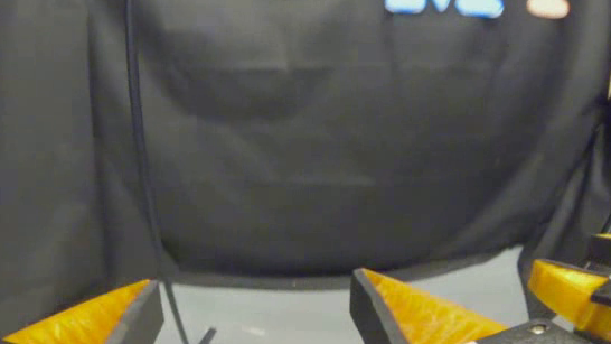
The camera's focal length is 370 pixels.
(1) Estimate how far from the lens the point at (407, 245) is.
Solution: 52.2 inches
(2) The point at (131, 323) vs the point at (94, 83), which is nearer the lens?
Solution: the point at (131, 323)
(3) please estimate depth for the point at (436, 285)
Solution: 54.5 inches
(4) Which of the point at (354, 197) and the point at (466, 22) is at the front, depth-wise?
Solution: the point at (466, 22)
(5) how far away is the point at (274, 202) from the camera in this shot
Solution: 46.6 inches
